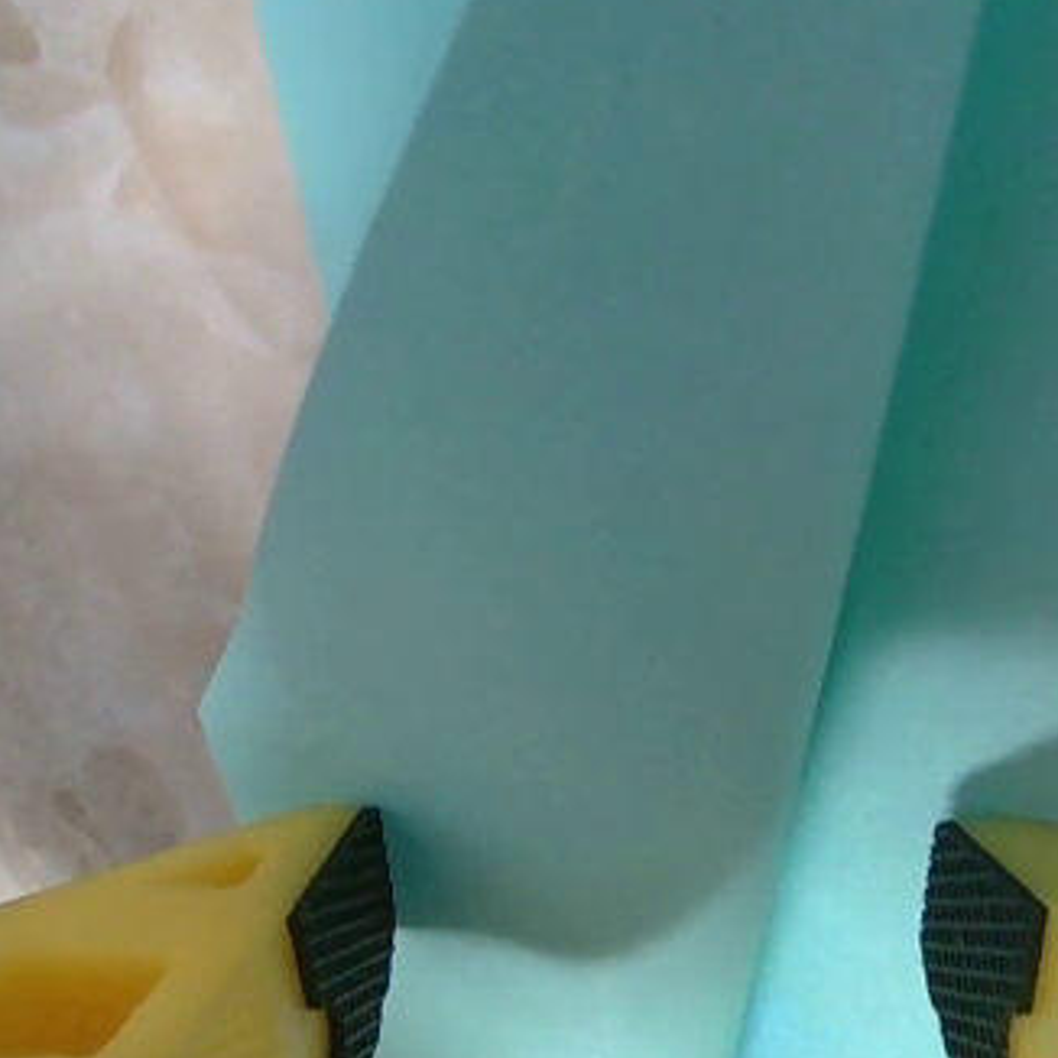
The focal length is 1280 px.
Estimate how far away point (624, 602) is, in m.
0.09
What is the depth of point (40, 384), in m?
0.15
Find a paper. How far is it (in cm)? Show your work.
Pixel: (533, 631)
Endpoints: (349, 286), (880, 410)
Apparent span = sqrt((880 - 349)**2 + (410 - 286)**2) = 545 px
Physical span ~ 3.8 cm
Distance from the camera = focal length * physical span / apparent span = 1280 * 3.8 / 545 = 8.9 cm
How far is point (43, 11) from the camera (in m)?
0.13
